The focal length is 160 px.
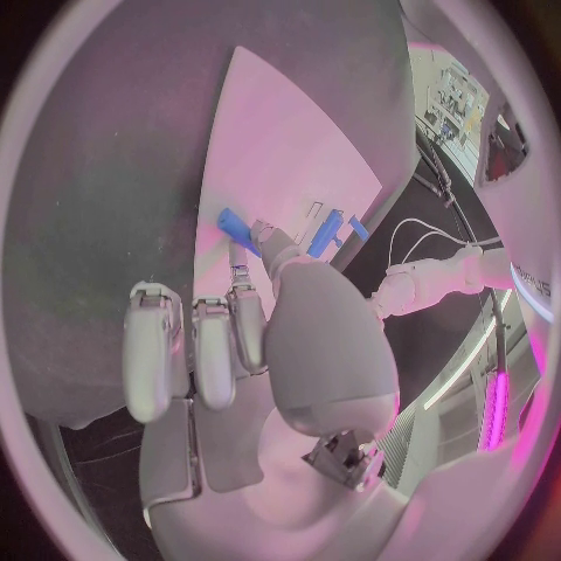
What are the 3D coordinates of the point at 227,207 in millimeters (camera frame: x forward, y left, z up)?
(110, 36, 44)

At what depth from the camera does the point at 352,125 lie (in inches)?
4.88

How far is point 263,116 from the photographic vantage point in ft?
0.255

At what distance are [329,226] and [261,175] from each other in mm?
113

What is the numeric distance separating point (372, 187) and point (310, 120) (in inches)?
9.62

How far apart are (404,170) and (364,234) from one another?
335mm

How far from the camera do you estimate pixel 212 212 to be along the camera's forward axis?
0.105 meters

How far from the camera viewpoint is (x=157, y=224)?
86 mm

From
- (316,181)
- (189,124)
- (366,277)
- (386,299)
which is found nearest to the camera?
(189,124)

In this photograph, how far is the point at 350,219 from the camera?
0.937 feet

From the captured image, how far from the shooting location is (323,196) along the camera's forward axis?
0.587 ft

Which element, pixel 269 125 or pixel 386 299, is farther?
pixel 386 299

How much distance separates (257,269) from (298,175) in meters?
0.108

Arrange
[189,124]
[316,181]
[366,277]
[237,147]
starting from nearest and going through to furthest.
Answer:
[189,124] < [237,147] < [316,181] < [366,277]

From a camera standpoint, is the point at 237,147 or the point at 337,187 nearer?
the point at 237,147

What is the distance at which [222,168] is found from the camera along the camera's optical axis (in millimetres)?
88

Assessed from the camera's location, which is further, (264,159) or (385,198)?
(385,198)

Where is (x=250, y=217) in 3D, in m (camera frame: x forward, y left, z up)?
(0.133, 0.021, 0.044)

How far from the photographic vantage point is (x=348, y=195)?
22.0cm

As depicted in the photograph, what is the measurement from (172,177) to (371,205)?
42.1cm

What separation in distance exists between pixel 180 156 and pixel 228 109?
0.034 meters

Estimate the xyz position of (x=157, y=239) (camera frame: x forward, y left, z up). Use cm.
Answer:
(9.2, 8.4, 2.3)

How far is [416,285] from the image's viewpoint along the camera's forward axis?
32.4 cm
